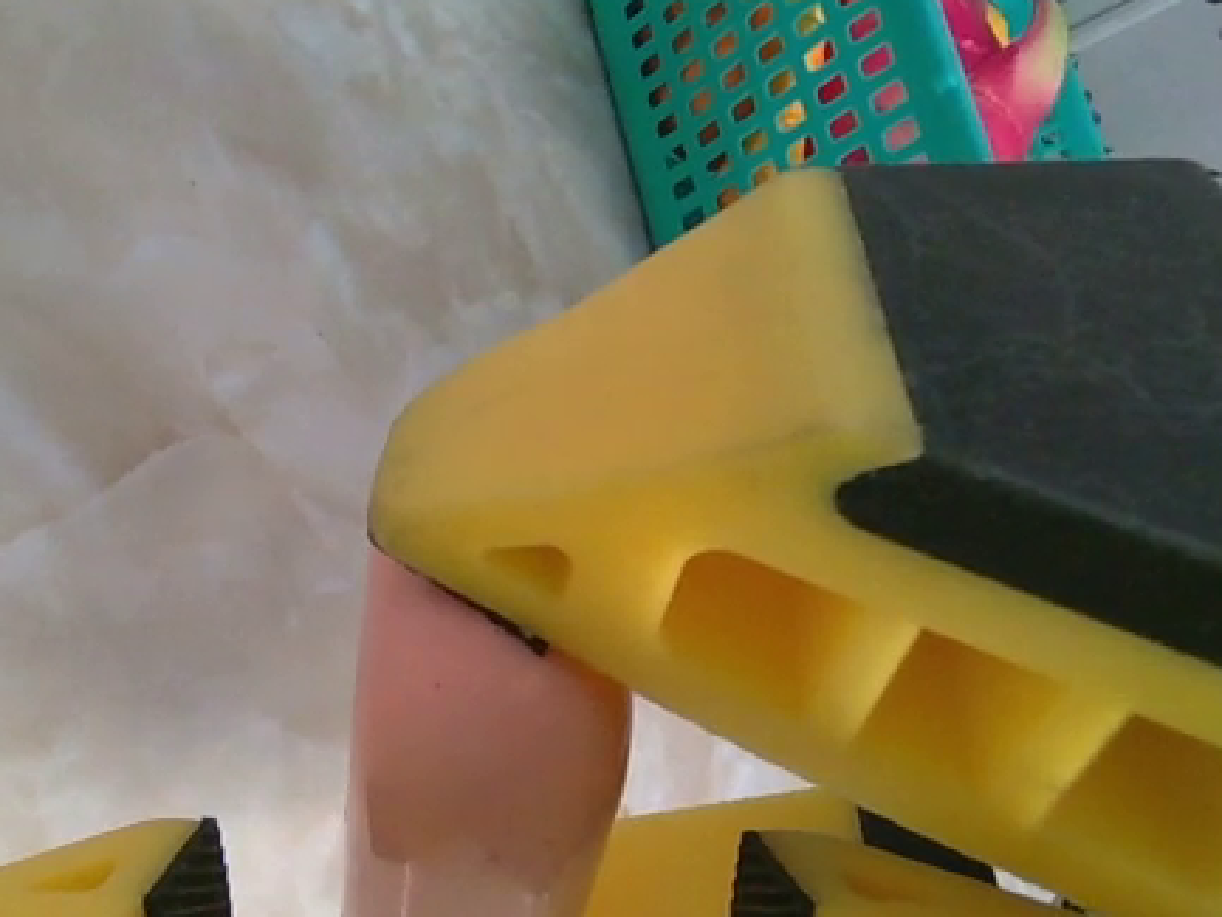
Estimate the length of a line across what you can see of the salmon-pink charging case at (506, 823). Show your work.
Real span ≈ 1.9 cm
Endpoints: (349, 808), (607, 834)
Span in pixels = √((607 - 349)² + (834 - 808)²) = 259 px
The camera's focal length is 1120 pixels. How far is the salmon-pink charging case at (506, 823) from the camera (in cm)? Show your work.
Distance from the camera = focal length · real span / span in pixels = 1120 · 1.9 / 259 = 8.2 cm
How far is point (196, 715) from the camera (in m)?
0.173
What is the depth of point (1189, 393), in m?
0.061
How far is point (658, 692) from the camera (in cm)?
7.3
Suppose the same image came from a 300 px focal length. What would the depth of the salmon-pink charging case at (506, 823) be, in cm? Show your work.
Distance from the camera = focal length · real span / span in pixels = 300 · 1.9 / 259 = 2.2 cm
